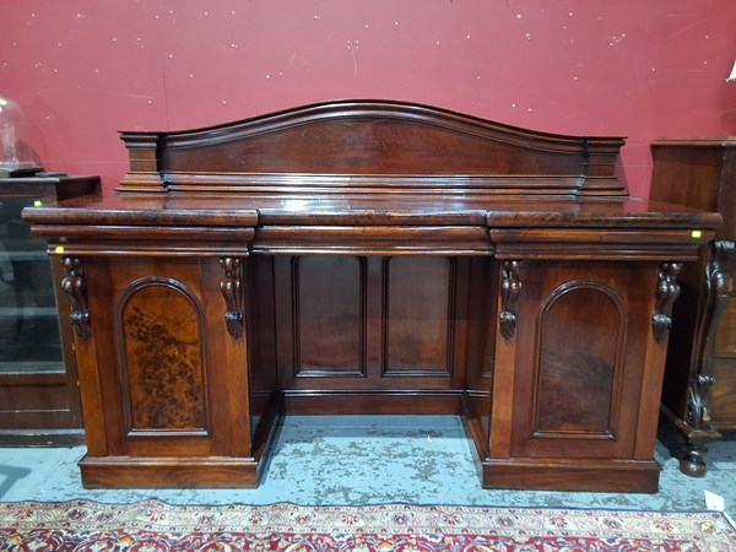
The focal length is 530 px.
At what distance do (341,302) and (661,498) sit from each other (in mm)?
1370

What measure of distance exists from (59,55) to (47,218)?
3.26 feet

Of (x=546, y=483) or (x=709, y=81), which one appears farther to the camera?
(x=709, y=81)

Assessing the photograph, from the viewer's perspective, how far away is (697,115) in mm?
2221

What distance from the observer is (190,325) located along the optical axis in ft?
5.70

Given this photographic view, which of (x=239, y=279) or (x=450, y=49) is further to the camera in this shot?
(x=450, y=49)

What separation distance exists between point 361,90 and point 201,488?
164 centimetres

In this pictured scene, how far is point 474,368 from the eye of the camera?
2.22 metres

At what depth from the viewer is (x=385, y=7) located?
7.00ft

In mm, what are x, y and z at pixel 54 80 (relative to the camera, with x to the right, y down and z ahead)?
(-1289, -805, 2186)

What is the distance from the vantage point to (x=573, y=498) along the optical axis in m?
1.81

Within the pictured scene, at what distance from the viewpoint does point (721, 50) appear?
217 cm

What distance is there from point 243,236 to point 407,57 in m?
1.10

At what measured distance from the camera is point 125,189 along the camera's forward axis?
80.1 inches

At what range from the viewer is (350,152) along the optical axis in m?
2.08

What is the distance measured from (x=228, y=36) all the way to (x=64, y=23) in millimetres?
664

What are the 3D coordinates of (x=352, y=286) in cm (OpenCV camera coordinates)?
(-7, 4, 226)

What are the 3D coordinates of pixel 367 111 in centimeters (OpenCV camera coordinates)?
(0, -64, 206)

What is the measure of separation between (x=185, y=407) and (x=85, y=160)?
3.89 ft

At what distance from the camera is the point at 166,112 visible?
2.20m
